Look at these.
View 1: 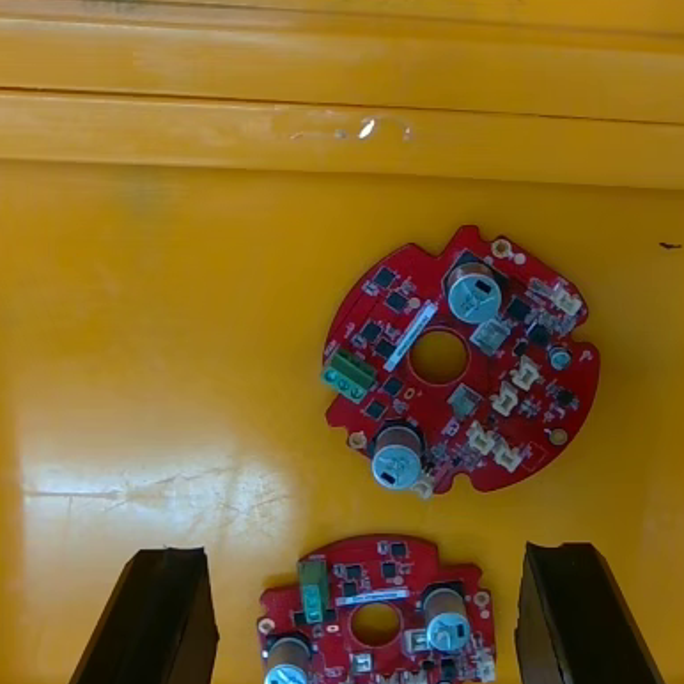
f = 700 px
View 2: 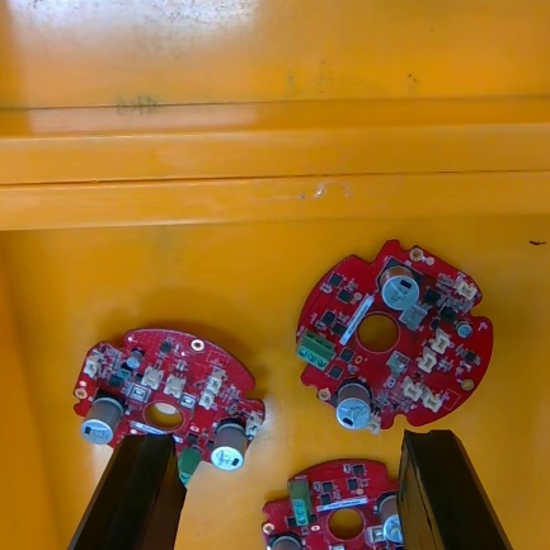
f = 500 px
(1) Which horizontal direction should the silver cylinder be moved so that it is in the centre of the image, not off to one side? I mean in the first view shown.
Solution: Left.
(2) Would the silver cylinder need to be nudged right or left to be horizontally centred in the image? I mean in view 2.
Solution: Right.
